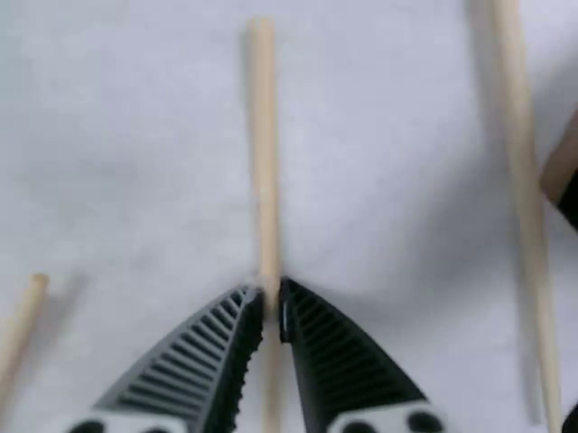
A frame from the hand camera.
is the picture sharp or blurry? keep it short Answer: rather blurry and soft
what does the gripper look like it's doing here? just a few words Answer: picking up a thin wooden stick
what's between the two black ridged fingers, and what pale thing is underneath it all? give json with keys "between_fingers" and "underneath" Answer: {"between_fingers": "thin pale wooden stick", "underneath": "whitish surface"}
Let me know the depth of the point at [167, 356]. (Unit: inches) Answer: approx. 3.7 in
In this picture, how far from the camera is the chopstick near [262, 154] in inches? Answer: approx. 4.6 in
